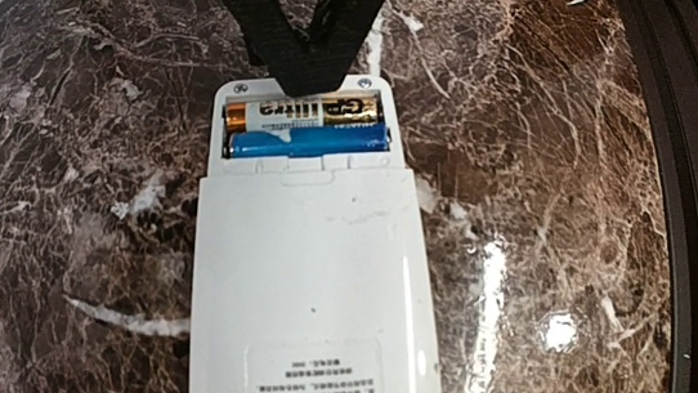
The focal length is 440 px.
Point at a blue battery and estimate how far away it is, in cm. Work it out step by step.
Location: (313, 141)
Edges: (229, 146), (387, 138)
Apparent size = √((387 - 229)² + (146 - 138)²) = 158 px
Actual size ≈ 4.2 cm
Depth = focal length · actual size / apparent size = 440 · 4.2 / 158 = 11.7 cm
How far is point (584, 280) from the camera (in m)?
0.11
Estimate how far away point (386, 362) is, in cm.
8.8
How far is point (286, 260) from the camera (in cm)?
9.9
